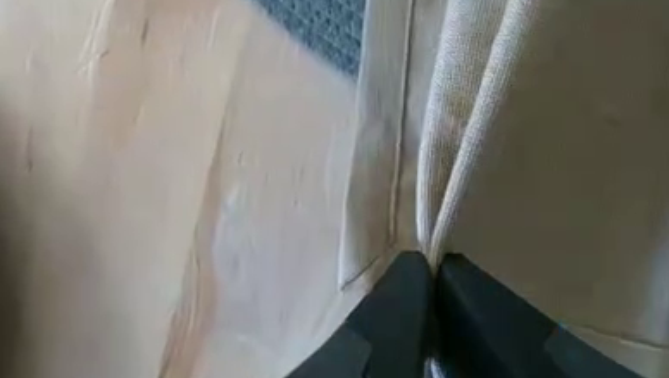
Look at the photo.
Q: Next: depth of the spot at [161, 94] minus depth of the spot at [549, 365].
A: around 11.4 cm
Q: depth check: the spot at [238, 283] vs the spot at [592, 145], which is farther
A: the spot at [238, 283]
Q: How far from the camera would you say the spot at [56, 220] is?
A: around 18.6 cm
